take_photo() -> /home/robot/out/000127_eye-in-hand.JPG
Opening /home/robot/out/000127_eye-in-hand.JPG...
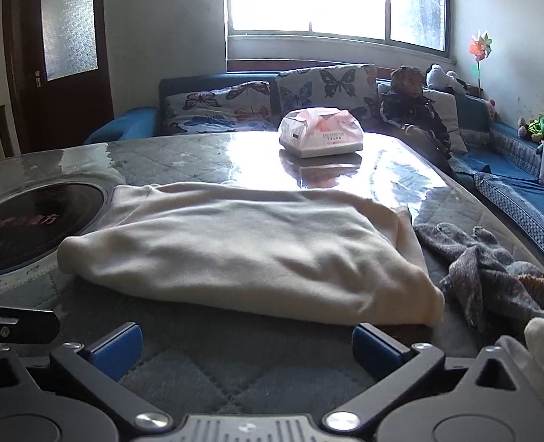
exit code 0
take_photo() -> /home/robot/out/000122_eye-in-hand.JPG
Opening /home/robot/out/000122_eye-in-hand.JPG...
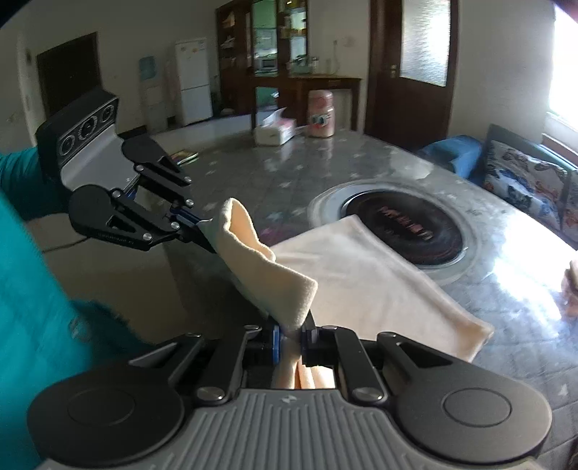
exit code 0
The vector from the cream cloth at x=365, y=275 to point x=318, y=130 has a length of 61.9 cm.
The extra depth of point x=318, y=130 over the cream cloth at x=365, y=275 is 45.4 cm.
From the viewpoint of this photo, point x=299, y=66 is 229.8 cm away.
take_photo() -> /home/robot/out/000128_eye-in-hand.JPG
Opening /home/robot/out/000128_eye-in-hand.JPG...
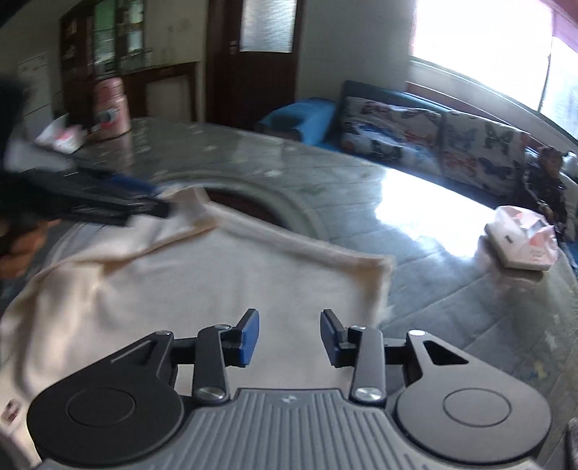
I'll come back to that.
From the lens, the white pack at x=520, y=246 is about 26.5 cm away.
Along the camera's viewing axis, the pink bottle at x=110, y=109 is 47.4 cm out.
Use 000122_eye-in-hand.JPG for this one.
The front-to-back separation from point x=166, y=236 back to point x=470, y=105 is 127.3 cm.
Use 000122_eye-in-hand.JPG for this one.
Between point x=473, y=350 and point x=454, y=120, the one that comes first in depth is point x=473, y=350.
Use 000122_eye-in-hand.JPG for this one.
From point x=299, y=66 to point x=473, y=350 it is 287.1 cm.
